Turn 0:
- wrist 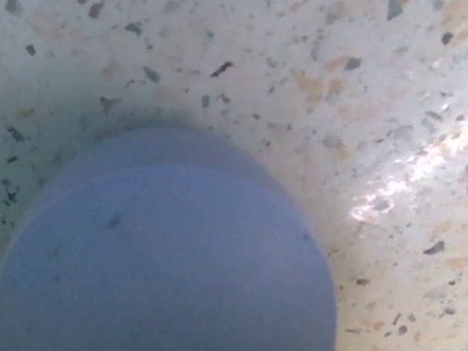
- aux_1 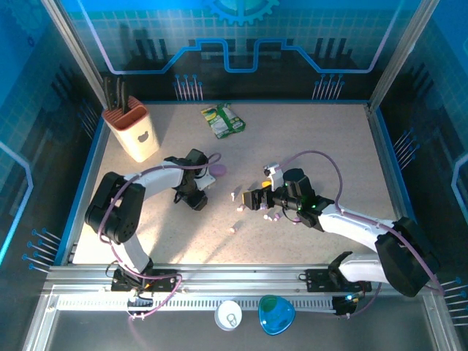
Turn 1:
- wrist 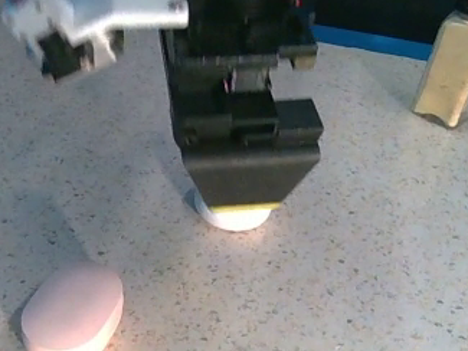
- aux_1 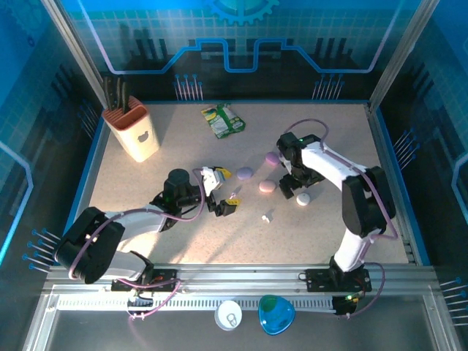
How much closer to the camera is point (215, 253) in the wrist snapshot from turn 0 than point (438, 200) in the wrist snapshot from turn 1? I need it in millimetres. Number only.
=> 352
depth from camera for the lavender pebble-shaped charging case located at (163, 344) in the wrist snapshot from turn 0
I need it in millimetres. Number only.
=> 62
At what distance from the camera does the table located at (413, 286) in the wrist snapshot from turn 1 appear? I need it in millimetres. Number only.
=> 337
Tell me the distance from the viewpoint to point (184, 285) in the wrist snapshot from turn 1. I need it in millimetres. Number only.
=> 314
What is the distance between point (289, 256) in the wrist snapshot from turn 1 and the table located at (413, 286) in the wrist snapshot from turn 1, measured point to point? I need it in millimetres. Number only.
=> 72
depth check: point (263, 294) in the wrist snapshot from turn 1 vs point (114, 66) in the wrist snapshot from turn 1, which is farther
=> point (114, 66) in the wrist snapshot from turn 1
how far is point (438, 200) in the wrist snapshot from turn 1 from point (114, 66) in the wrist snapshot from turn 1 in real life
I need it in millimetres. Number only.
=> 304
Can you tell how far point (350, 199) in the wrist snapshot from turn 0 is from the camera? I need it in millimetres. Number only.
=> 87
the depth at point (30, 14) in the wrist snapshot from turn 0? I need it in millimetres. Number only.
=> 72
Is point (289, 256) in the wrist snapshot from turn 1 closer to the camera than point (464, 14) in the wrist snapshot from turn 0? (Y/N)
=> N
